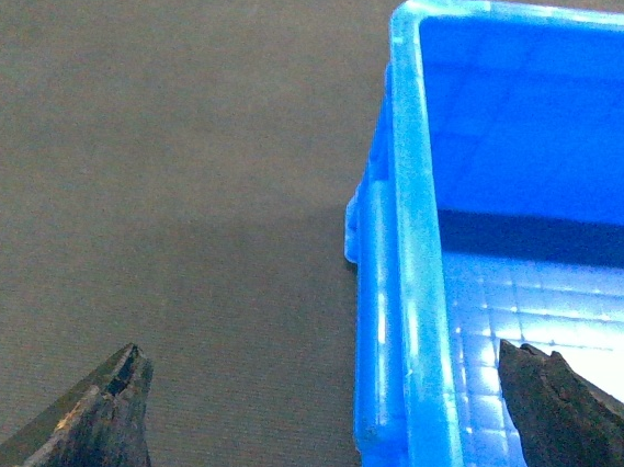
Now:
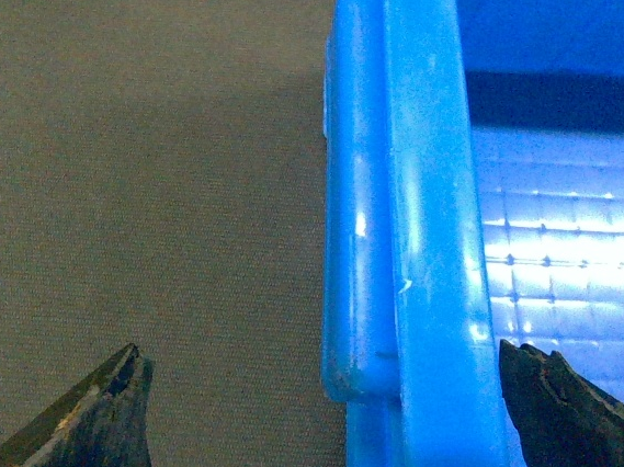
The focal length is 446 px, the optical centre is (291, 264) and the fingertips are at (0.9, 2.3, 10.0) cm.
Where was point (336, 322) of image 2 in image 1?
[365, 395]
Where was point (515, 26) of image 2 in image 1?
[495, 184]
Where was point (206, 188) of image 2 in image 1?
[250, 293]
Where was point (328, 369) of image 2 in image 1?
[360, 427]
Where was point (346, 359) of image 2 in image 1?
[373, 419]
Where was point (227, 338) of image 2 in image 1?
[263, 419]
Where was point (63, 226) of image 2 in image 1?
[132, 318]
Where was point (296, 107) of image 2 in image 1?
[322, 232]
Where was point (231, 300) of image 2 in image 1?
[267, 387]
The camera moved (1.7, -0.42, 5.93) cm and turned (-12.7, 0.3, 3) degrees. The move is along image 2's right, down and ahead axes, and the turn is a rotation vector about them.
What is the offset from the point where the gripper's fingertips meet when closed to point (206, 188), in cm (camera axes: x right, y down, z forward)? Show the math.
In image 1: (250, 293)
Lens distortion: small
Without the rotation = (250, 293) rotated by (12.7, -0.3, -3) degrees = (246, 196)
Parallax in x = 246 - 206 = 40 px
Pixels from centre = 246 - 291 = -45 px
Depth = (focal length * move right - pixels from centre * move ahead) / parallax = (446 * 1.7 - (-45) * 5.93) / 40 = (758.2 - (-266.85)) / 40 = 1025.05 / 40 = 25.6 cm
Right of the camera = (x - centre x) * depth / focal length = (206 - 291) * 25.6 / 446 = -4.9 cm
Down from the camera = (y - centre y) * depth / focal length = (188 - 264) * 25.6 / 446 = -4.4 cm
From the fingertips = (right, down, depth) - fingertips = (-4.9, -4.4, 25.6) - (0.9, 2.3, 10.0) = (-5.8, -6.7, 15.6) cm
Would the fingertips close on that exact spot? no
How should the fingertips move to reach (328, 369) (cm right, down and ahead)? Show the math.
In image 1: (360, 427)
Lens distortion: small
Without the rotation = (360, 427) rotated by (12.7, -0.3, -3) degrees = (360, 318)
Parallax in y = 318 - 369 = -51 px
Pixels from centre = 318 - 264 = 54 px
Depth = (focal length * move down - pixels from centre * move ahead) / parallax = (446 * (-0.42) - 54 * 5.93) / (-51) = (-187.32 - 320.22) / (-51) = -507.54 / (-51) = 10.0 cm
Right of the camera = (x - centre x) * depth / focal length = (328 - 291) * 10.0 / 446 = 0.8 cm
Down from the camera = (y - centre y) * depth / focal length = (369 - 264) * 10.0 / 446 = 2.4 cm
From the fingertips = (right, down, depth) - fingertips = (0.8, 2.4, 10.0) - (0.9, 2.3, 10.0) = (-0.1, 0.1, 0.0) cm
Would the fingertips close on that exact spot? yes
